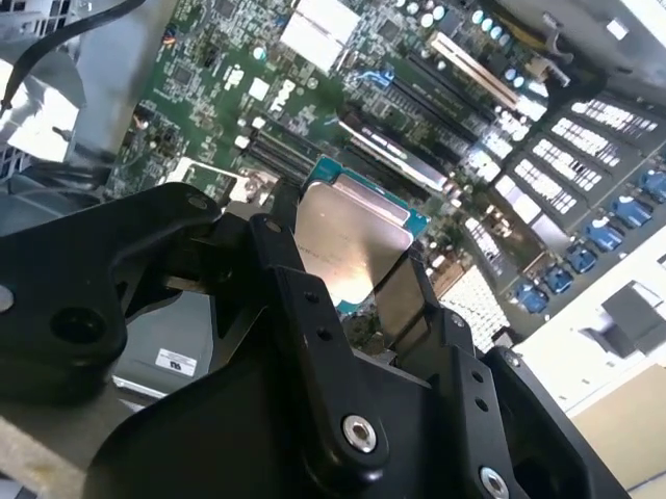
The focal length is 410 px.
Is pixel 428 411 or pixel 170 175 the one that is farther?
pixel 170 175

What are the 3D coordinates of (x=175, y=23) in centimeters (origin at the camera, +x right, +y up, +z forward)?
(-11.3, 16.3, 29.4)

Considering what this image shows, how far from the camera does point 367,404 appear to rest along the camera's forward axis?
68mm

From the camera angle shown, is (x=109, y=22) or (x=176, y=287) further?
(x=109, y=22)

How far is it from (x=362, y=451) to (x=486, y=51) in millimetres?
323

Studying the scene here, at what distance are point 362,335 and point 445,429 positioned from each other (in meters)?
0.383

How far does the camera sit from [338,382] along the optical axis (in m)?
0.070

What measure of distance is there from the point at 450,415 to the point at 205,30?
1.023 ft

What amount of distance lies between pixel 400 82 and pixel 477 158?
0.097 m

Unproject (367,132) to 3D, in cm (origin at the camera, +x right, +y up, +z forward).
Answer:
(2.3, 7.6, 27.0)

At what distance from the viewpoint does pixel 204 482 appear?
2.15 inches

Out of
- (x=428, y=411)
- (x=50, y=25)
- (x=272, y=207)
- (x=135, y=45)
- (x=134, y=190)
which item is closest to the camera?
(x=428, y=411)

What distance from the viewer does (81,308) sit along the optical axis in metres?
0.064

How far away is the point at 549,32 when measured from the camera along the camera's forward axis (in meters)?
0.268

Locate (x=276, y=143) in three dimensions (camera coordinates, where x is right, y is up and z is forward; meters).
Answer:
(-0.046, 0.087, 0.340)

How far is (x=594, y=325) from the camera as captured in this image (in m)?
0.493

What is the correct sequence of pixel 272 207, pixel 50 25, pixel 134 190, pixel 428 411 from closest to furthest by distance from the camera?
pixel 428 411
pixel 272 207
pixel 50 25
pixel 134 190

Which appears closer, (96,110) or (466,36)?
(466,36)

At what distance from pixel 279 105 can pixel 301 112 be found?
1.8cm

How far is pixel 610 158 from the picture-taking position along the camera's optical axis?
268 millimetres

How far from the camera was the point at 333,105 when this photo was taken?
1.073ft

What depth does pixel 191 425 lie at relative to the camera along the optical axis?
2.38 inches

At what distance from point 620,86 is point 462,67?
0.103 meters
